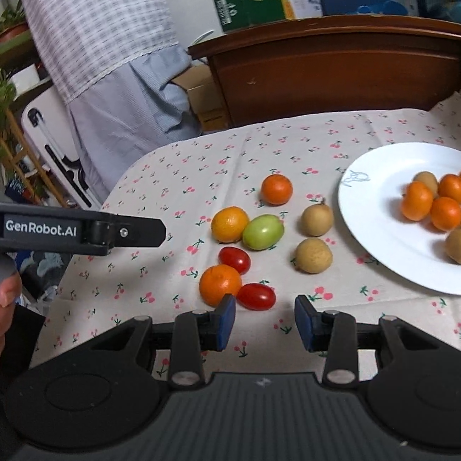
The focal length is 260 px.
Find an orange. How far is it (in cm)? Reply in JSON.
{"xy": [220, 279], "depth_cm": 19.2}
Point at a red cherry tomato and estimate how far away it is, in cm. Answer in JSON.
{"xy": [255, 296], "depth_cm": 18.6}
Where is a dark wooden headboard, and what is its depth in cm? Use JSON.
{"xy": [283, 69], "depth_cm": 37.6}
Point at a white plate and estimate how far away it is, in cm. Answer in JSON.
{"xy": [371, 186], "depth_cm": 24.3}
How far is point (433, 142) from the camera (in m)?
0.290
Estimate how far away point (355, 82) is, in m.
0.361
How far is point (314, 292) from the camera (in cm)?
19.3
